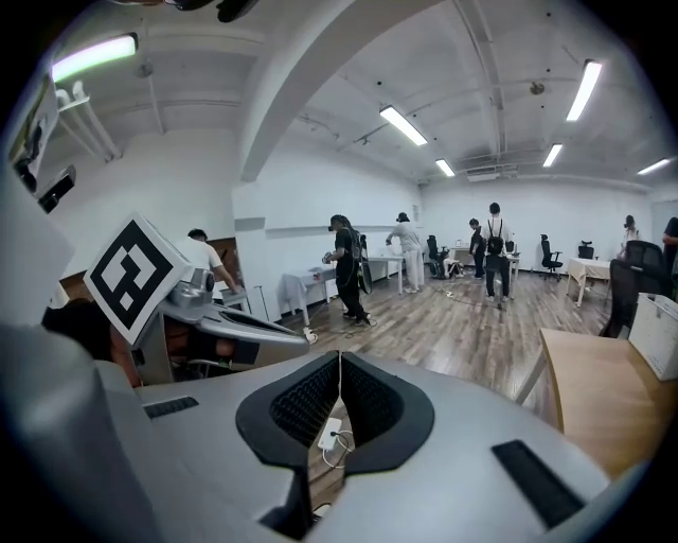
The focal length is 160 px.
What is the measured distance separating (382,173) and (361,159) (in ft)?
2.518

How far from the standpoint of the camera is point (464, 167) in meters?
3.456

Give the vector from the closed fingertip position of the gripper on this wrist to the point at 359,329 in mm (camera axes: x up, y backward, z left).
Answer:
(-686, -1964, -250)

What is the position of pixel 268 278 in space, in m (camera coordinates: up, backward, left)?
(-0.061, -2.148, 1.033)

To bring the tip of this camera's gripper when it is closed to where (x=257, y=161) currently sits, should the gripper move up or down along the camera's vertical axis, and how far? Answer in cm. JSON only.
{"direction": "up", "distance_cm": 121.8}

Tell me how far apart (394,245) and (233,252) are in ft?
10.473

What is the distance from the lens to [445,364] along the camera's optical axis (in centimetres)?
124.0

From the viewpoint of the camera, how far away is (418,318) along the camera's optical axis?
2.151m

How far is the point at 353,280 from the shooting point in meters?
1.942

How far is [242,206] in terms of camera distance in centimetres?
172.1

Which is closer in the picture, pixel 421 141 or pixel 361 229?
pixel 421 141

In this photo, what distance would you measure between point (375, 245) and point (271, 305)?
271.6cm

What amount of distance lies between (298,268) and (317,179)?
1554 millimetres

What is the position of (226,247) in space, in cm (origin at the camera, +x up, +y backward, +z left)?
(33.9, -177.6, 147.6)

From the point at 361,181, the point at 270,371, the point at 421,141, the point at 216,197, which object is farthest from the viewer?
the point at 361,181

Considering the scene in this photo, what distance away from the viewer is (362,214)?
3.310m

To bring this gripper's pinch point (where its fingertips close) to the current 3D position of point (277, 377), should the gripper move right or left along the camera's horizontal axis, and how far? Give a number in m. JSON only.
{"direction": "left", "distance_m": 0.027}

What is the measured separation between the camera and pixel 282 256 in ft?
7.752

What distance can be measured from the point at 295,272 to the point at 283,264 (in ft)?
0.709

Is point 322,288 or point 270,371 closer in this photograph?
point 270,371

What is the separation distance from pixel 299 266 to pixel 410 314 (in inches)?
75.58

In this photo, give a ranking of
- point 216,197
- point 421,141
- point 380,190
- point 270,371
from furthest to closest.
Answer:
1. point 380,190
2. point 421,141
3. point 216,197
4. point 270,371

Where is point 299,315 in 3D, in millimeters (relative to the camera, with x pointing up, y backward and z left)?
(-687, -2560, 700)

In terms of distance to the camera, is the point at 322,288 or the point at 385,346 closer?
the point at 385,346

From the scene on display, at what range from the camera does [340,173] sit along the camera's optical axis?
109.20 inches

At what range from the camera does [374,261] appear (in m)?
3.933

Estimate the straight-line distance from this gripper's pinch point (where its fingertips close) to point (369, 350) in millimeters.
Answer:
1734
